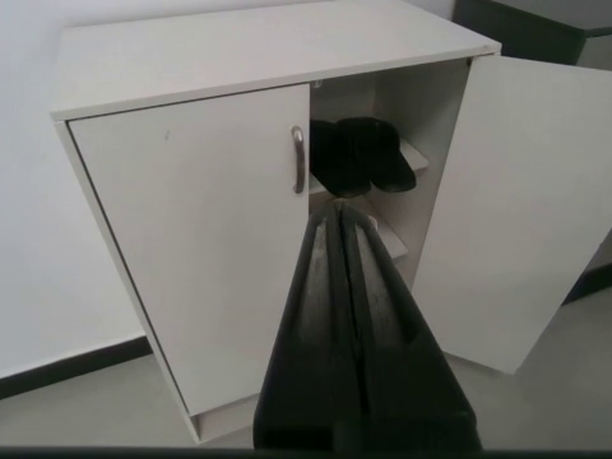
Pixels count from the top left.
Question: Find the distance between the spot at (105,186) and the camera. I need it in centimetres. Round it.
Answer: 43 centimetres

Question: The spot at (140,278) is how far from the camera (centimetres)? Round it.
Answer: 52 centimetres

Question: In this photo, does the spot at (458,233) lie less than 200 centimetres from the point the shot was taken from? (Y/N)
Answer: Y

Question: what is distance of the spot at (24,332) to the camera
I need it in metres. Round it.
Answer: 0.87 metres

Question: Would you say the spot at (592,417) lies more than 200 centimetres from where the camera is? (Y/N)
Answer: N

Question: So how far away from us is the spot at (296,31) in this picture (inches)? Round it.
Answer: 21 inches

